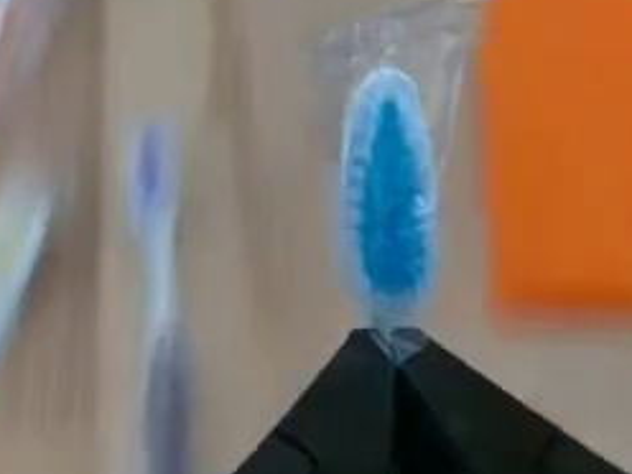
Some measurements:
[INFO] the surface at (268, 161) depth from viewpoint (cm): 25.4
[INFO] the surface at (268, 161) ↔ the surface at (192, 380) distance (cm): 7.2
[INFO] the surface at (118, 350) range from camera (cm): 22.9
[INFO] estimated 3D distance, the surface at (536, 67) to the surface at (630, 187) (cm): 5.0
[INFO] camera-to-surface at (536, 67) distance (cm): 25.9
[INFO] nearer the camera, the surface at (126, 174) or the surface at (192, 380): surface at (192, 380)
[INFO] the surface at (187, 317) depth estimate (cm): 23.2
